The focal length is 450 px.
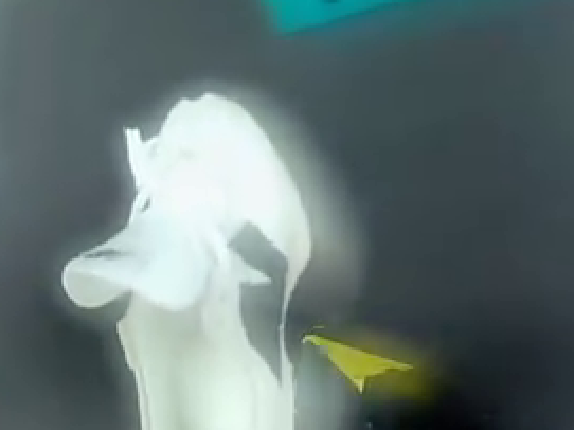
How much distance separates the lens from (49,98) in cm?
41.5

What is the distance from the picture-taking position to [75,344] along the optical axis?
1.180ft

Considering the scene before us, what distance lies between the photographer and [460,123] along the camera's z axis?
12.98 inches

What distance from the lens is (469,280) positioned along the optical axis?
0.310 metres

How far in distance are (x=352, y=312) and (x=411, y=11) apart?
25.0cm

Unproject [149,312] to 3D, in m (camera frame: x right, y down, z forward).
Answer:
(-0.075, 0.055, 0.238)

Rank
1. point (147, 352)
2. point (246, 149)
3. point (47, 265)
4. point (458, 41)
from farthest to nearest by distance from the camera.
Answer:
point (47, 265) → point (458, 41) → point (246, 149) → point (147, 352)

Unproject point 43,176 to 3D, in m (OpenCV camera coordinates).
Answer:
(-0.241, -0.037, 0.398)

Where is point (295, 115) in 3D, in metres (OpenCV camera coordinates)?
(0.008, -0.079, 0.357)

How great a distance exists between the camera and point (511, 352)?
293 millimetres

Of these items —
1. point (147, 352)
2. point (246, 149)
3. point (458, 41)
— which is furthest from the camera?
point (458, 41)

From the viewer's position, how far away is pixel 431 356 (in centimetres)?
30.6

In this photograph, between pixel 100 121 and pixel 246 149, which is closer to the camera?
pixel 246 149

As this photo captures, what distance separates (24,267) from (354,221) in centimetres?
31.4

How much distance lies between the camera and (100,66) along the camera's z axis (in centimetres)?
40.8

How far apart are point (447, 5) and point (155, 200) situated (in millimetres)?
298

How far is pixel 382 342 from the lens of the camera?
1.035 feet

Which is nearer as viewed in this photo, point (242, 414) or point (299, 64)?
point (242, 414)

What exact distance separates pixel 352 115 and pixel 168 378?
0.768 ft

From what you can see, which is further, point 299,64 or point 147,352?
point 299,64

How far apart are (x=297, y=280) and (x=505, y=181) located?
6.99 inches

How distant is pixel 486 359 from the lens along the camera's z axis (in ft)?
0.974

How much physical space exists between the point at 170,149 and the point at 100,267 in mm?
128
